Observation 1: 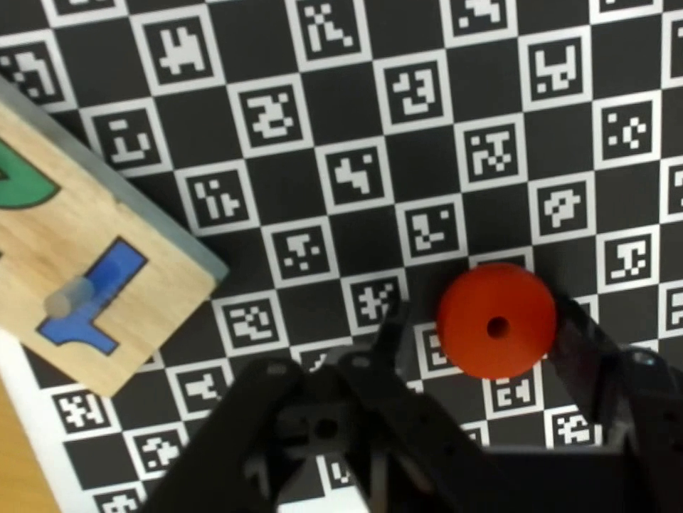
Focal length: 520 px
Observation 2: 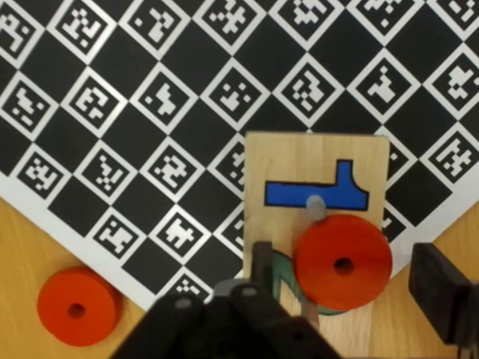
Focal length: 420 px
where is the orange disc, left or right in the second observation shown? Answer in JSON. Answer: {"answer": "right"}
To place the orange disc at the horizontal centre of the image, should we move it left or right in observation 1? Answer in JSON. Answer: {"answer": "left"}
